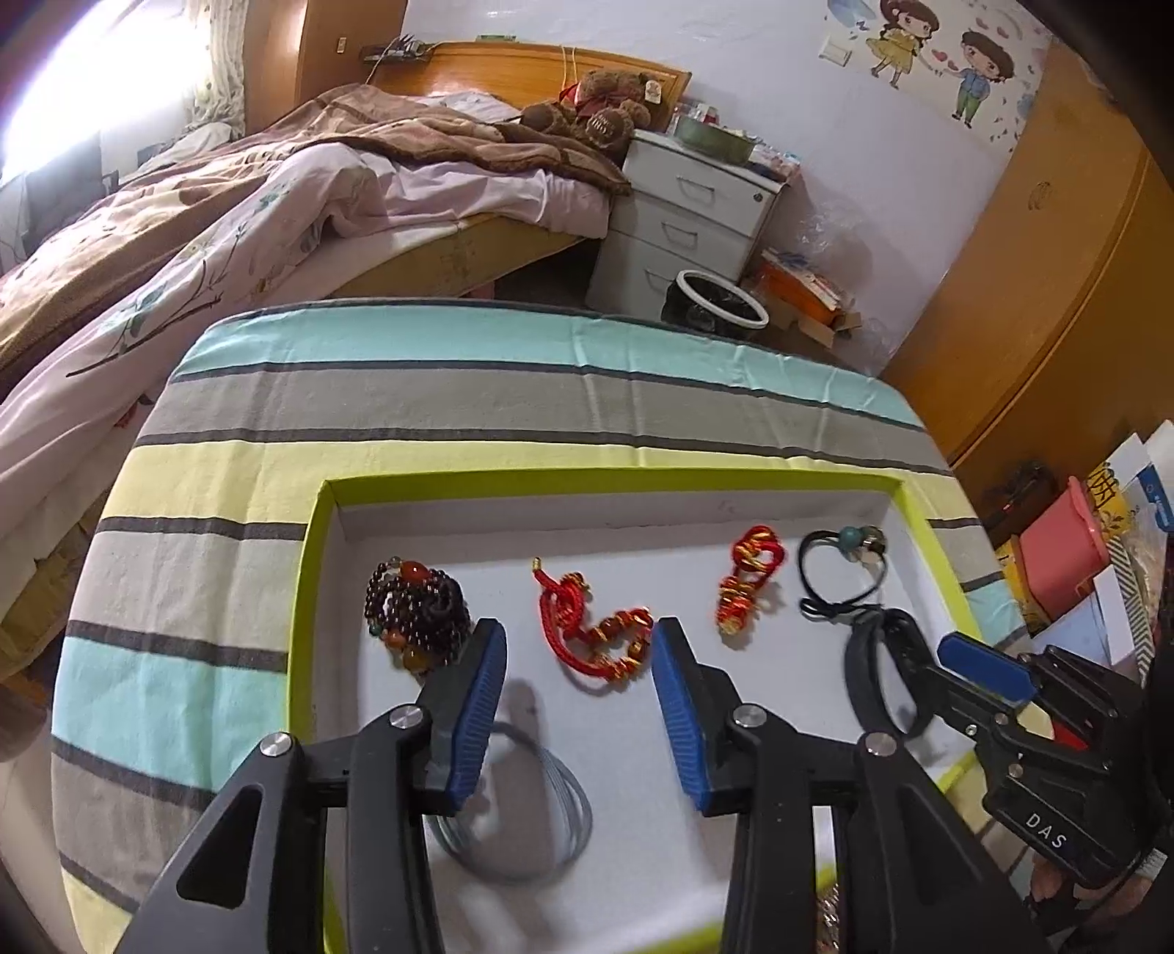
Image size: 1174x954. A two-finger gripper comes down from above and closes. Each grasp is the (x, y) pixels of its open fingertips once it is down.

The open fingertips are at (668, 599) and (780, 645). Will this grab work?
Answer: Yes

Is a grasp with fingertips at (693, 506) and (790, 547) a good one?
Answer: No

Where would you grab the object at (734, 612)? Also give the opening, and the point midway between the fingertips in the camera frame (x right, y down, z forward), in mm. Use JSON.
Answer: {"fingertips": [[685, 554], [794, 608]], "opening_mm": 54, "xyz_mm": [64, 28, 173]}

